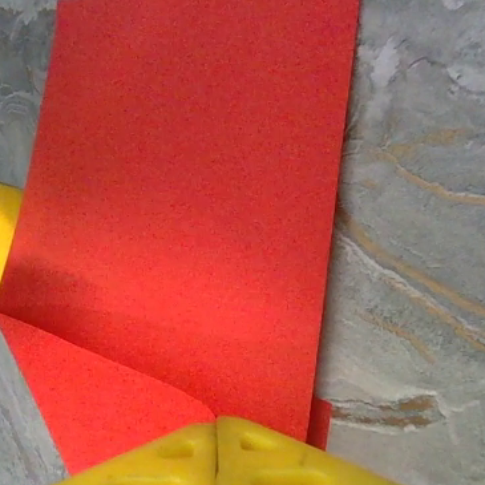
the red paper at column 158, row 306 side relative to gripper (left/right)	left
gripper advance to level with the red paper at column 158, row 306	5 centimetres
